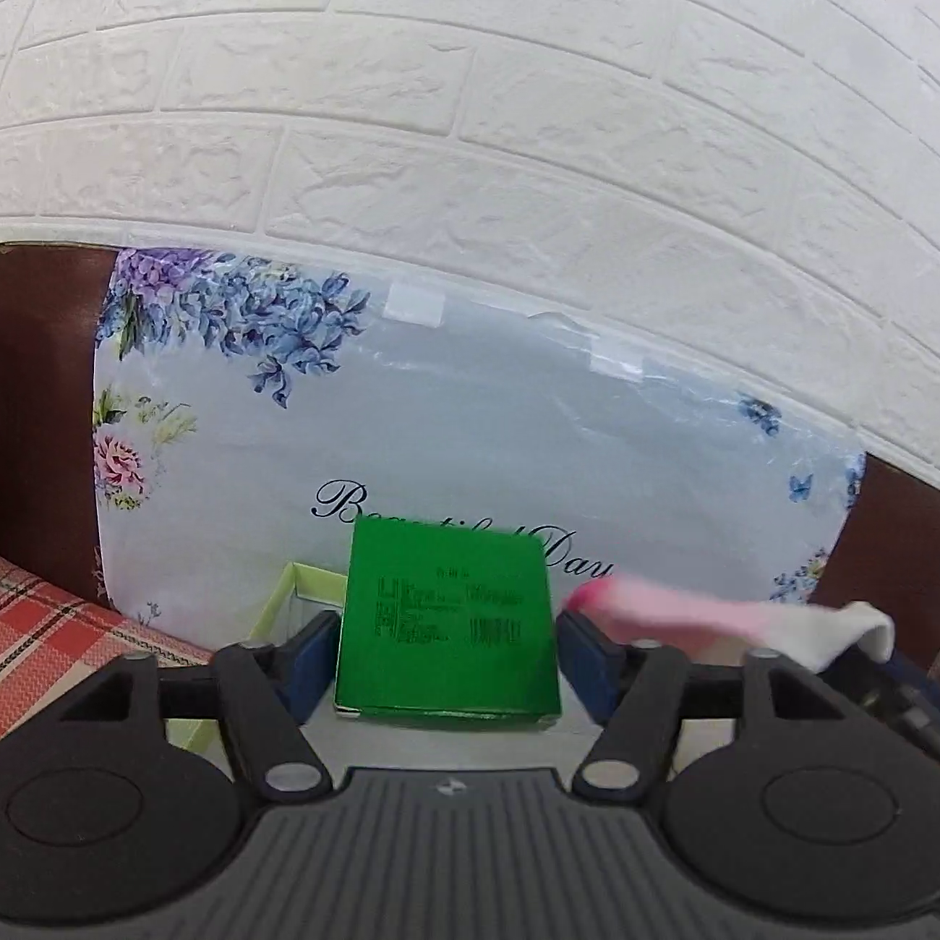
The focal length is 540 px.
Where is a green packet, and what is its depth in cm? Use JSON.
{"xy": [447, 631], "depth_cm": 13.0}
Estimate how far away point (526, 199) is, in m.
0.258
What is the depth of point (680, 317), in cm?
27.3
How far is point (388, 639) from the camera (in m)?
0.128
